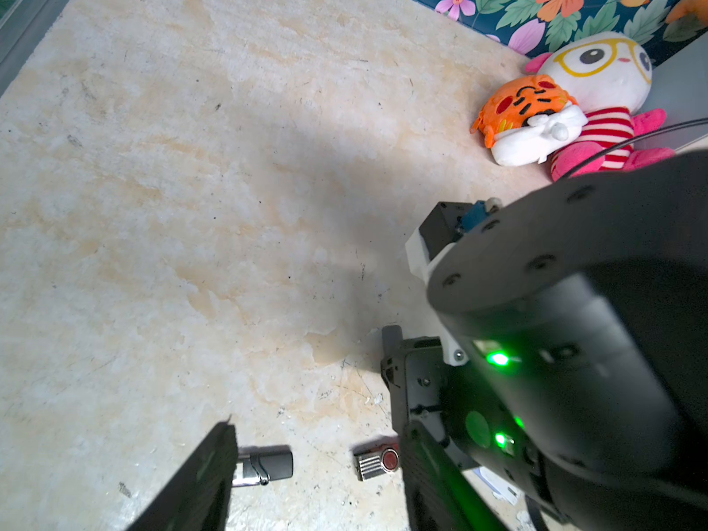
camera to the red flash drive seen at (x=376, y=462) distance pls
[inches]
9.6 in
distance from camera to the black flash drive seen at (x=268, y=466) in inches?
8.6 in
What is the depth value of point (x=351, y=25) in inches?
14.8 in
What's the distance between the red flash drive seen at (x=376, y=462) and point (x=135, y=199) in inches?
11.4 in
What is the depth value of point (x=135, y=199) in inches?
9.5 in
